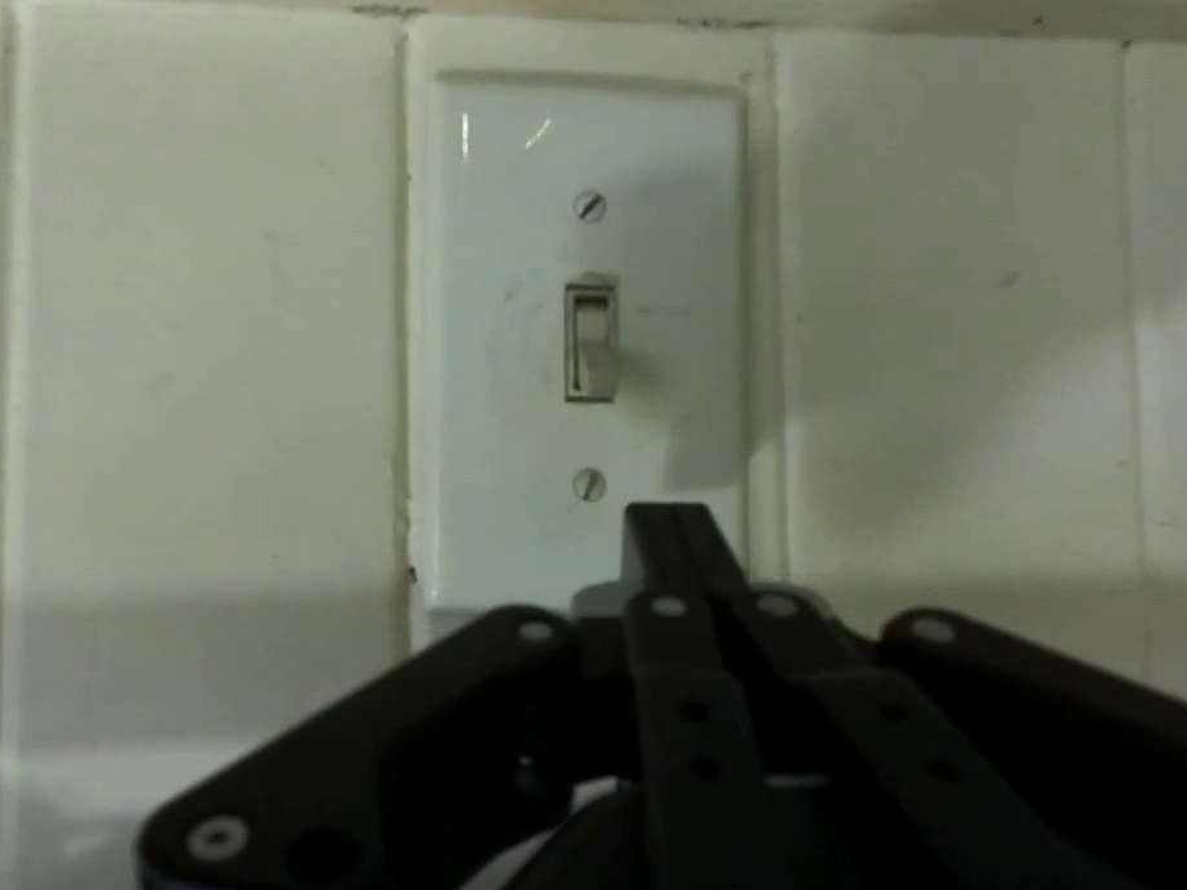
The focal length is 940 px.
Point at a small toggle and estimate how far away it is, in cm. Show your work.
Position in the image: (597, 365)
Endpoints: (592, 281), (592, 401)
Apparent span = 401 - 281 = 120 px
True span: about 2.6 cm
Distance from the camera = focal length * true span / apparent span = 940 * 2.6 / 120 = 20.4 cm
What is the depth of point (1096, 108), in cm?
21.9
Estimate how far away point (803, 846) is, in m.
0.086
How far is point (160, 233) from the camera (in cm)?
19.9
